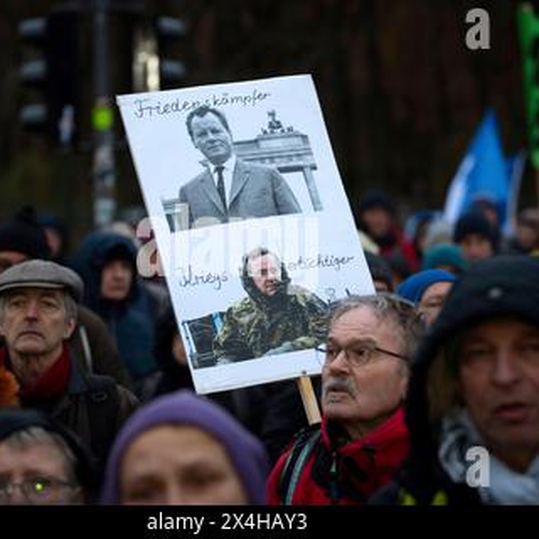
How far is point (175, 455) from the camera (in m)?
3.543
